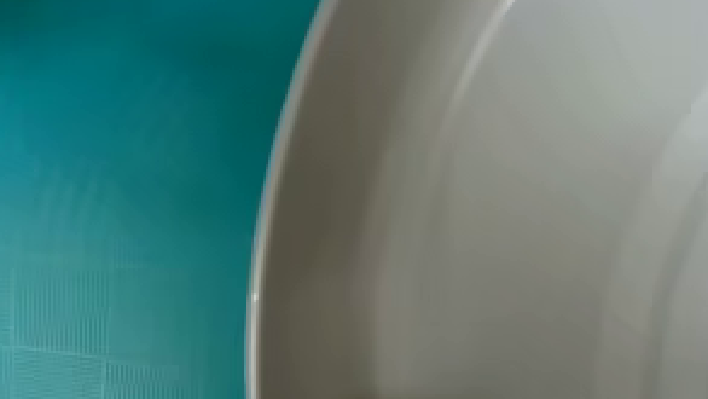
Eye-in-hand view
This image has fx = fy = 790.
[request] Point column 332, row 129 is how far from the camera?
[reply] 9.2 cm.
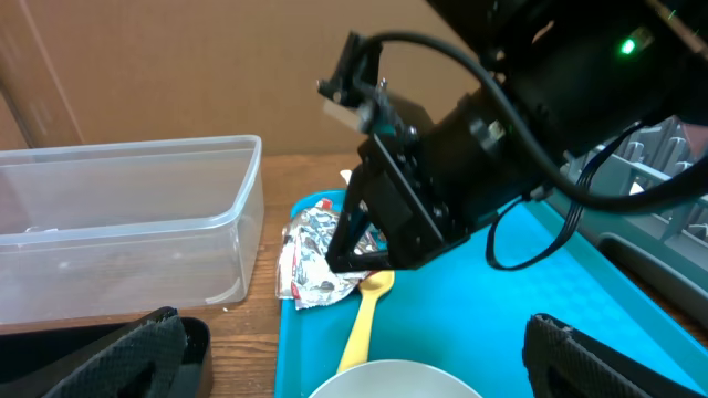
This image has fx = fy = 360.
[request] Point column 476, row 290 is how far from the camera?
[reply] 32.6 cm.
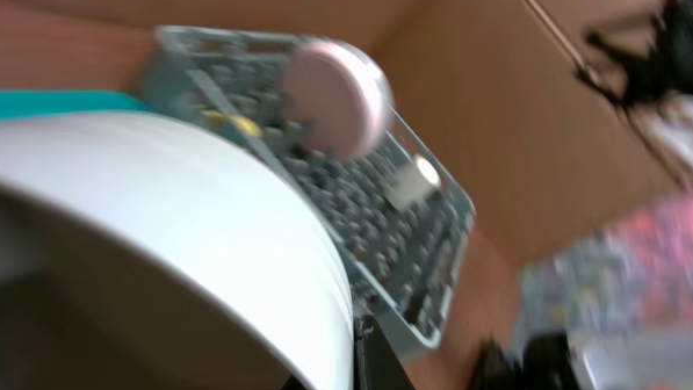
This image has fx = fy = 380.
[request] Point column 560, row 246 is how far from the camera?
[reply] 99.8 cm.
